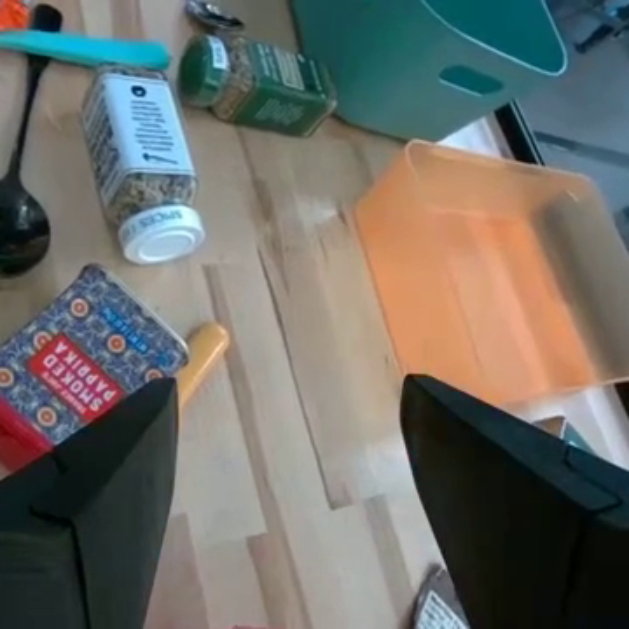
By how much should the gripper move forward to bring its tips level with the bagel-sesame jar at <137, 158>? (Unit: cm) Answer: 21.1 cm
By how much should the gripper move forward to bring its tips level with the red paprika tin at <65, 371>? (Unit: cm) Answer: 11.6 cm
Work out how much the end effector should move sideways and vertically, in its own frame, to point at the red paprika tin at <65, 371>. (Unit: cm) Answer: 8.7 cm left; 5.0 cm down
